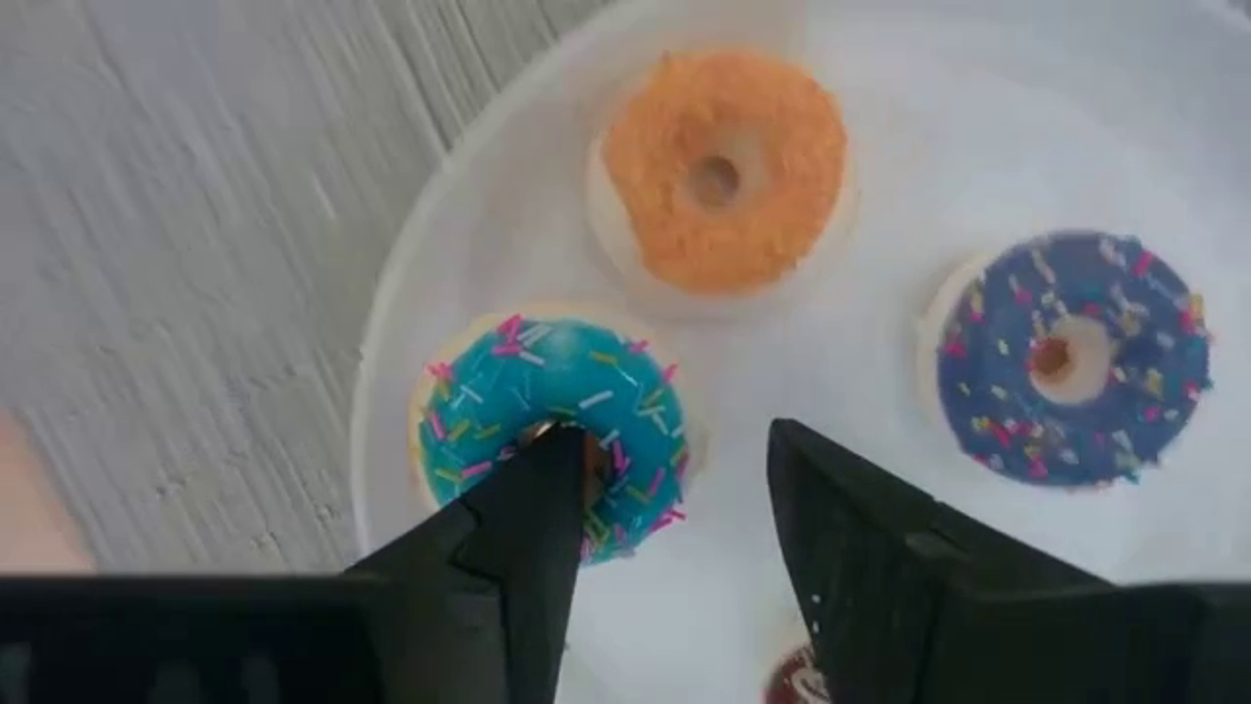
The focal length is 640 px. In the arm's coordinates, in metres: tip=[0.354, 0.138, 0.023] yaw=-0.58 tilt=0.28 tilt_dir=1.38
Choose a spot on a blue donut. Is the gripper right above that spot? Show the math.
Blue donut: pixel (571, 366)
Going straight down, the gripper lands at: (685, 460)
Offset right in the picture: about -0.017 m
Offset up in the picture: about 0.017 m
Picture right, in the arm's axes = (cos(yaw), sin(yaw)) = (cos(-0.58), sin(-0.58)) = (0.836, -0.548)
Picture up, in the arm's axes = (-sin(yaw), cos(yaw)) = (0.548, 0.836)
Move = offset right * picture right + offset up * picture up = -0.017 * (0.836, -0.548) + 0.017 * (0.548, 0.836) = (-0.005, 0.024) m
Target = tip + move = (0.354, 0.138) + (-0.005, 0.024) = (0.349, 0.162) m
Distance to move = sqrt((-0.005)^2 + 0.024^2) = 0.025 m
Lined up (within 0.02 m)? 0.025 >= 0.02, so no
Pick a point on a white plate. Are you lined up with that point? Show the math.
White plate: pixel (882, 233)
Going straight down, the gripper lands at: (685, 460)
Offset right in the picture: about 0.038 m
Offset up in the picture: about 0.040 m
Picture right, in the arm's axes = (cos(yaw), sin(yaw)) = (cos(-0.58), sin(-0.58)) = (0.836, -0.548)
Picture up, in the arm's axes = (-sin(yaw), cos(yaw)) = (0.548, 0.836)
Move = offset right * picture right + offset up * picture up = 0.038 * (0.836, -0.548) + 0.040 * (0.548, 0.836) = (0.054, 0.013) m
Target = tip + move = (0.354, 0.138) + (0.054, 0.013) = (0.408, 0.151) m
Distance to move = sqrt(0.054^2 + 0.013^2) = 0.056 m
Lined up (within 0.02 m)? 0.056 >= 0.02, so no
